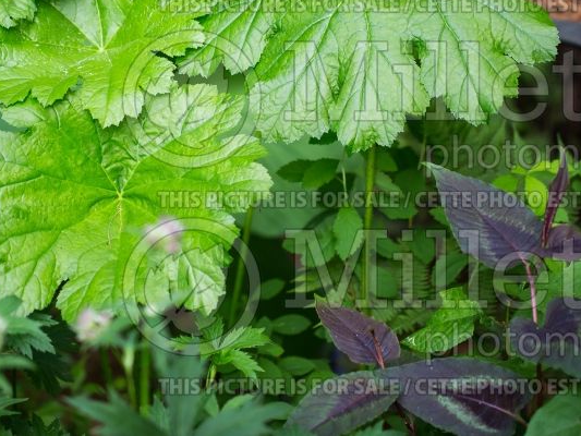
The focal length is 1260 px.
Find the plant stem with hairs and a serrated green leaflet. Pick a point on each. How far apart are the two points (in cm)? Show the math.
Plant stem with hairs: at (367, 223), depth ≈ 103.0 cm
Serrated green leaflet: at (383, 5), depth ≈ 99.7 cm
Gap across the image ≈ 17.7 cm
Depth gap = 103.0 - 99.7 = 3.3 cm
Straight-line distance = √(gap across the image² + depth gap²) = √(17.7² + 3.3²) = 18.0 cm
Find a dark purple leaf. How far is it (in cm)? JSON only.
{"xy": [487, 218], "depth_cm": 90.6}
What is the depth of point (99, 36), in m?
1.04
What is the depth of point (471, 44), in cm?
96.4
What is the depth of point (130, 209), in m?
0.97
